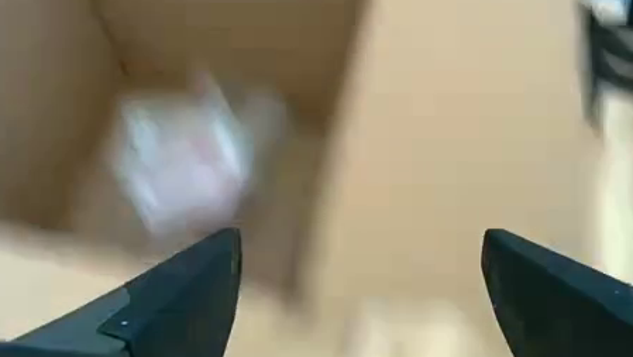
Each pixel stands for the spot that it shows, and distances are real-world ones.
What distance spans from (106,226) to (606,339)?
0.497 metres

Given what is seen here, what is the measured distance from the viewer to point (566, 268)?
8.2 cm

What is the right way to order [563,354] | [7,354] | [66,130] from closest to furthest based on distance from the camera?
[7,354] → [563,354] → [66,130]

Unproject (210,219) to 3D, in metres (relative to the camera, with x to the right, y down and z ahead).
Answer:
(-0.113, 0.044, 0.493)

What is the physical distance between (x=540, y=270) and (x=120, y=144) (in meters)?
0.515

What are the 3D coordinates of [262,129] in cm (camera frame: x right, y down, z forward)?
(-6.3, -5.8, 54.1)

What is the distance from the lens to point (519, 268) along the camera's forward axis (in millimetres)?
89

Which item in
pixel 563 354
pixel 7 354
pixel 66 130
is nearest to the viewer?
pixel 7 354

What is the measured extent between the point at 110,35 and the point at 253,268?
11.57 inches

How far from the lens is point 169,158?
1.660ft

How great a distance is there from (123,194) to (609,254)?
578 mm

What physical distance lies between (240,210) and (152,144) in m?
0.122

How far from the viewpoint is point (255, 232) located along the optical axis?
1.663 ft

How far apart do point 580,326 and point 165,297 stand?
0.216 ft

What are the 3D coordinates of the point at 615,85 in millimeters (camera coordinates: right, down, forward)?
(444, -138, 662)

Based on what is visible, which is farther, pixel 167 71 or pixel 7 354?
pixel 167 71

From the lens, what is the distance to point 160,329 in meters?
0.066

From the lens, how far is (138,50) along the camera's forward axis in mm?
507

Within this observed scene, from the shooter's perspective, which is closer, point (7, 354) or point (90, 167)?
point (7, 354)

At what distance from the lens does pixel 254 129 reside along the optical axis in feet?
1.761

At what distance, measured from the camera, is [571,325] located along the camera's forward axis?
0.075 metres

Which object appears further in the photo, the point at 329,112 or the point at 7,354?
the point at 329,112

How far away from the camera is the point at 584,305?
0.234 ft
